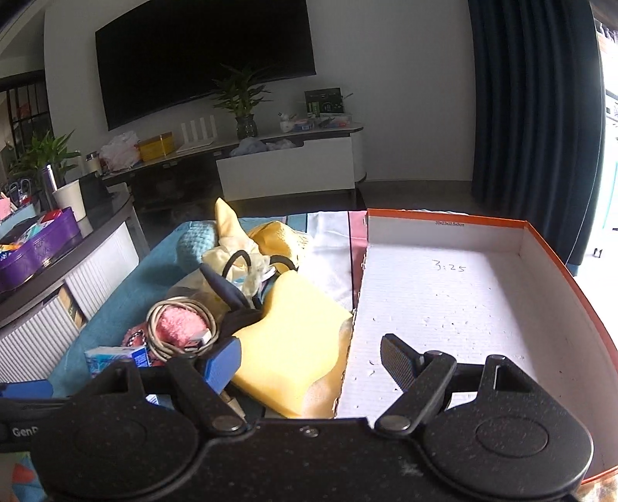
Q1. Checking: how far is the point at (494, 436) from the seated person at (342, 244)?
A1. No seated person visible

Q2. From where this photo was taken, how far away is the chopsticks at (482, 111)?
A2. No chopsticks visible

